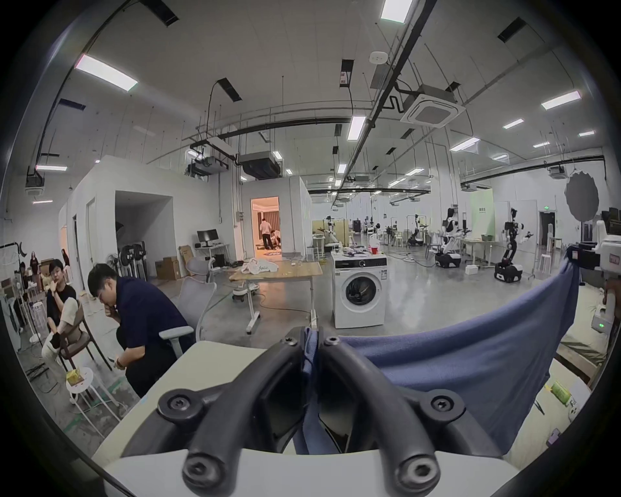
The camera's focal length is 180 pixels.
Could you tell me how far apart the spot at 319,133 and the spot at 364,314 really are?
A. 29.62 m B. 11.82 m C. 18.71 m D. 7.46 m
D
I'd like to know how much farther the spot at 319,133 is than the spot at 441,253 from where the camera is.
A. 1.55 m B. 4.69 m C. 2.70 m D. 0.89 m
C
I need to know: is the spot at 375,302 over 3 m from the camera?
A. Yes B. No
B
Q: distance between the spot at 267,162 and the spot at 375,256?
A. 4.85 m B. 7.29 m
A
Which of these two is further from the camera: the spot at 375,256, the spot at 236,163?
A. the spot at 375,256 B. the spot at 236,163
B
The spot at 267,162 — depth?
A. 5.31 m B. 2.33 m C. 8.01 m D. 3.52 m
A
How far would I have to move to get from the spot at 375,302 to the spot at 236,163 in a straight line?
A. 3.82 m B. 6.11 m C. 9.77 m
B
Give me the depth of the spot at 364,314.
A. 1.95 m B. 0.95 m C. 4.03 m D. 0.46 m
A
